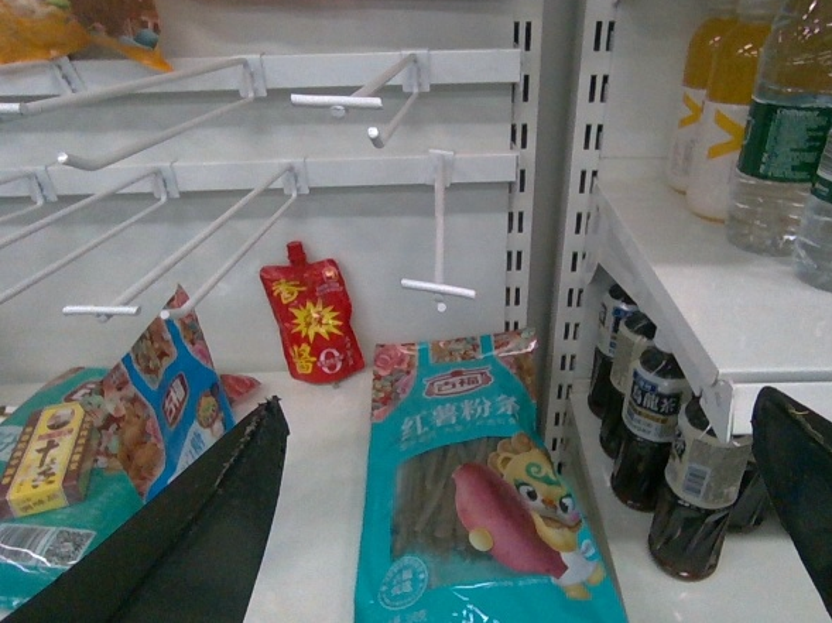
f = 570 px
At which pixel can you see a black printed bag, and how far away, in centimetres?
No black printed bag in view.

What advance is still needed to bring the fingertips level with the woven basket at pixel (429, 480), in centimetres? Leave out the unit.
Woven basket not visible.

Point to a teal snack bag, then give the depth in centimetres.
(473, 497), 47.8 cm

